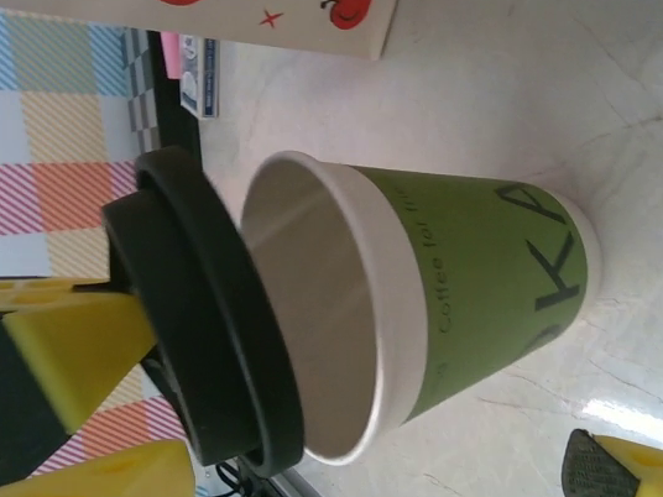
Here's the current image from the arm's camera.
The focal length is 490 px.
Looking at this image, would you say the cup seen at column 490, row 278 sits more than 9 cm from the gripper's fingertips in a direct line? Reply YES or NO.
NO.
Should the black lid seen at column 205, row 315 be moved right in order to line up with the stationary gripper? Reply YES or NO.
YES.
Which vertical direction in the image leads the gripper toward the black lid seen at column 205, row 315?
up
